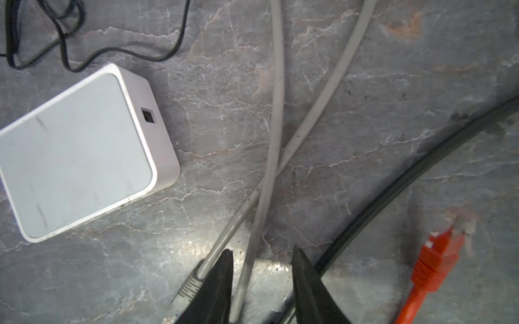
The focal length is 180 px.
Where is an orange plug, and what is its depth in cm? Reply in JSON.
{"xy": [438, 257], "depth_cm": 8.5}
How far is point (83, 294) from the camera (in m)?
0.136
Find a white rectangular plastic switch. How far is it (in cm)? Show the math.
Location: (87, 153)
Opposite edges: (57, 95), (108, 211)
Span in the image = √((108 - 57)² + (211 - 95)²) = 127 px
Real span ≈ 7.0 cm
Distance from the camera = focal length × real span / span in the image = 180 × 7.0 / 127 = 9.9 cm
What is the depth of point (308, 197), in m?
0.109
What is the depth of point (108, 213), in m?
0.130
